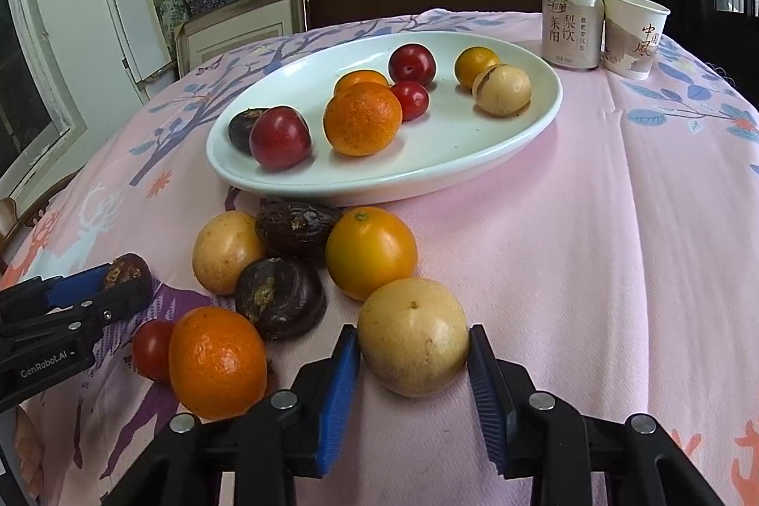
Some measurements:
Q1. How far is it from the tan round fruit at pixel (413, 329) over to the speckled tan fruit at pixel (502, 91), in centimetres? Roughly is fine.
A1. 17 centimetres.

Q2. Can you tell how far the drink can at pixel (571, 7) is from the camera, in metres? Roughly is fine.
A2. 0.25 metres.

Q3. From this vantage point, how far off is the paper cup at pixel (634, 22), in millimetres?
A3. 230 millimetres.

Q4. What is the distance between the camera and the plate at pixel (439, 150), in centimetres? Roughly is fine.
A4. 21 centimetres.

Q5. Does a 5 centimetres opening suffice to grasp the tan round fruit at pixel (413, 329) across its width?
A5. Yes.

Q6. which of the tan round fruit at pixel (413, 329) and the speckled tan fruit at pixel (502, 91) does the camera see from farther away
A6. The speckled tan fruit.

